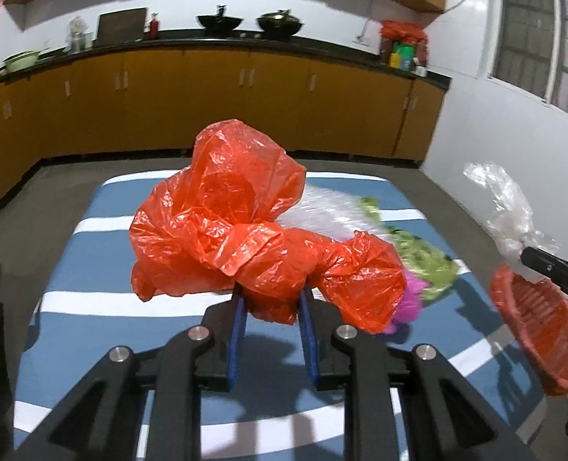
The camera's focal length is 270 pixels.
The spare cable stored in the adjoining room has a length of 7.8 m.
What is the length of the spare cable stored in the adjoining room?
The spare cable has a length of 7.8 m.
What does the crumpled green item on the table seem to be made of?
Thin, shiny plastic
What depth would a depth sensor at the camera report for the worktop at (102,325)? In m, please.
0.192 m
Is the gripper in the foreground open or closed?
The gripper is partly open, with a gap between its two fingers.
Would the green wrapper at (429,256) be farther from the viewpoint than pixel (428,331)?
Yes
What's the camera's distance to the red bag at (231,218)? In m, please.
0.109 m
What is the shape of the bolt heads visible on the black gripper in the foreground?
Round
how much farther is pixel (379,46) compared to pixel (203,171)
In m, please.
1.698 m
